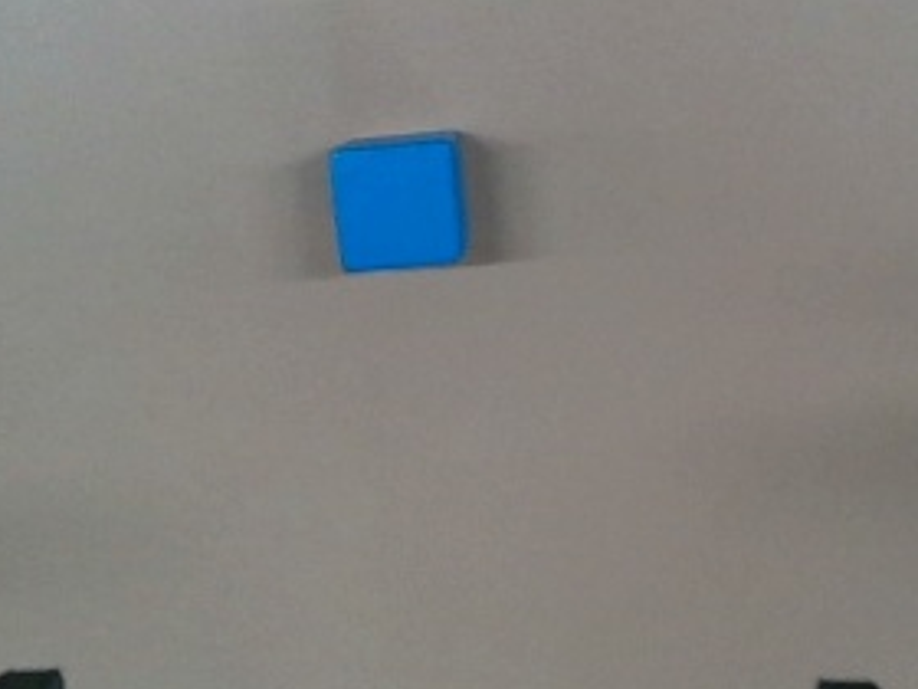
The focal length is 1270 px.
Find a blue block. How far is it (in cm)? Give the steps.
Location: (395, 185)
Edges: (393, 139), (407, 266)
Apparent span = sqrt((407 - 393)^2 + (266 - 139)^2) = 128 px
Real span ≈ 5.0 cm
Distance = focal length * real span / apparent span = 1270 * 5.0 / 128 = 49.6 cm
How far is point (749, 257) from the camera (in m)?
0.554
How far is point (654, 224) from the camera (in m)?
0.552
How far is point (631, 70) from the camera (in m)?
0.540
